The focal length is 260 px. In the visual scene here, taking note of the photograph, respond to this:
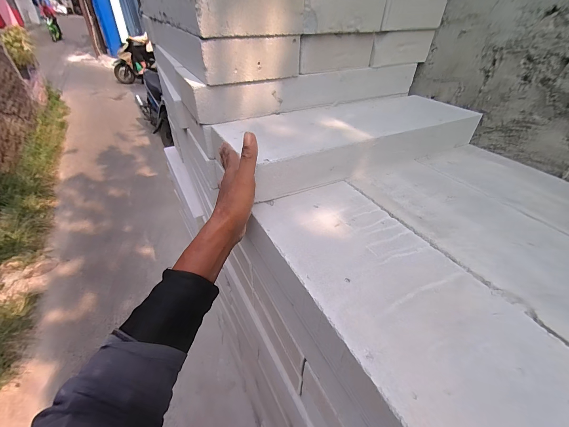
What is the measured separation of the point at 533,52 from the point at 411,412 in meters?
0.700

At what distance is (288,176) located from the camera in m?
0.436

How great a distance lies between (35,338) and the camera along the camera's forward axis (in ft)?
4.957

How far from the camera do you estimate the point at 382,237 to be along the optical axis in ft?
1.241

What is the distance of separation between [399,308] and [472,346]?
2.82 inches

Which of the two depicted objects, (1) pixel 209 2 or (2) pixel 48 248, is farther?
(2) pixel 48 248

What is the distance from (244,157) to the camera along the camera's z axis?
1.113 feet

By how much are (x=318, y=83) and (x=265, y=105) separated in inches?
5.56

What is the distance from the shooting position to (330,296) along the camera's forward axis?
300 millimetres

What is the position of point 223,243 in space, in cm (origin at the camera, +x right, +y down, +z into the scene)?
(-8.0, 3.8, 33.8)

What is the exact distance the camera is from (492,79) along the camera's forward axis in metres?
0.589

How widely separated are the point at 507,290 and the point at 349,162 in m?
0.293

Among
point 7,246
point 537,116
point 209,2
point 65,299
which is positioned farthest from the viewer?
point 7,246

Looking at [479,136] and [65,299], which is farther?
[65,299]

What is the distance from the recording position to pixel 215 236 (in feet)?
1.086

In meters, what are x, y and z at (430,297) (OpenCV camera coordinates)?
(0.169, 0.097, 0.300)

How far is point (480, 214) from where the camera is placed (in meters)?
0.421

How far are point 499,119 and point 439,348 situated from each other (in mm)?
594

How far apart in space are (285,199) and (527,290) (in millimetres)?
339

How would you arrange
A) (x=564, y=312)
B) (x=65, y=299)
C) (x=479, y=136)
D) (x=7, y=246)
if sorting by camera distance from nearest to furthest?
(x=564, y=312)
(x=479, y=136)
(x=65, y=299)
(x=7, y=246)

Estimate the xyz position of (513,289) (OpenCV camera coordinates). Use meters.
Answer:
(0.276, 0.092, 0.312)

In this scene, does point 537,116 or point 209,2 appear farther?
point 537,116

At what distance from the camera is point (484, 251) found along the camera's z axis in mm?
360
